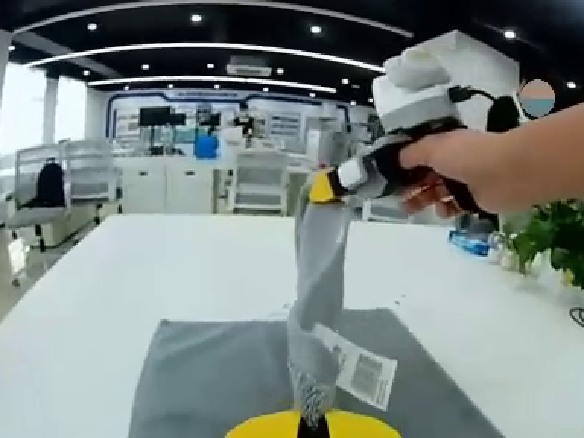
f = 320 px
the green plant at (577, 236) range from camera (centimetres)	55
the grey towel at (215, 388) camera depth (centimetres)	31
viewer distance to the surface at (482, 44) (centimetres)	278
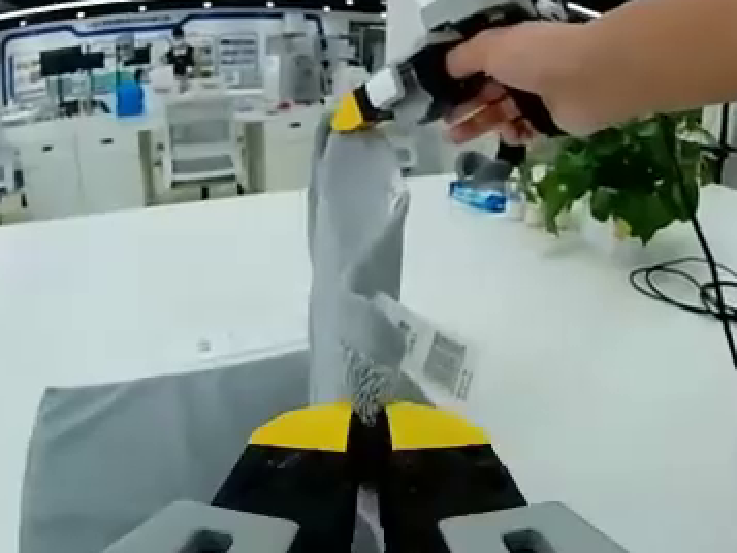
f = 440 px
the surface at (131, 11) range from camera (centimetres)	480
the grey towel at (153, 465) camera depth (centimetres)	33
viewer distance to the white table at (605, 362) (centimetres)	47
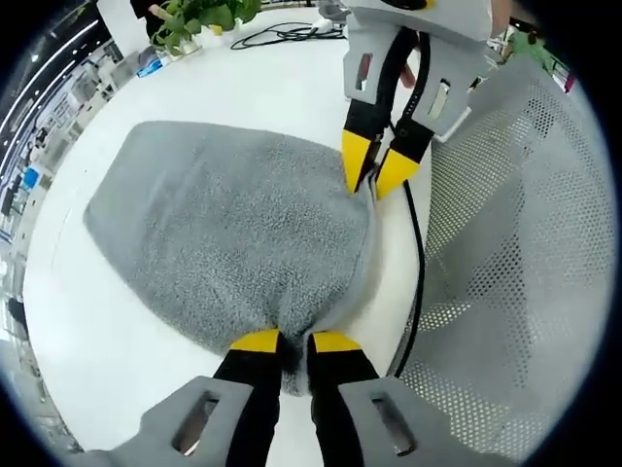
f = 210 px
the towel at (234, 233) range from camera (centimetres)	14
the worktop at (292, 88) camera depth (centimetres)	22
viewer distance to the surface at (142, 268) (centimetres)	13
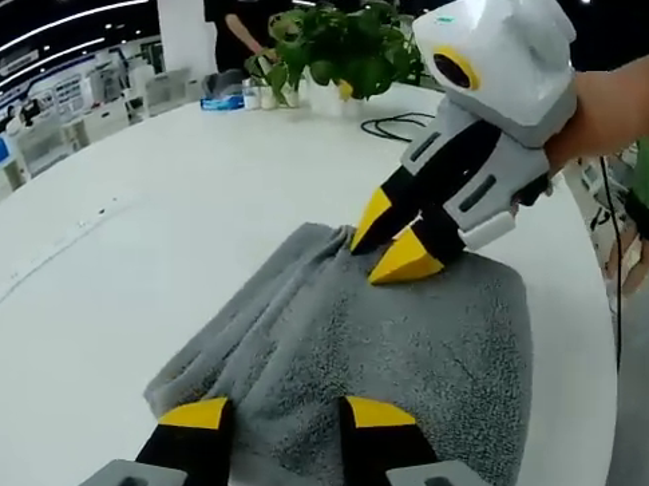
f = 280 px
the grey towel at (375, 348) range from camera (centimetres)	13
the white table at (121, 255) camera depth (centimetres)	22
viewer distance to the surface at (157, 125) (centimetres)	66
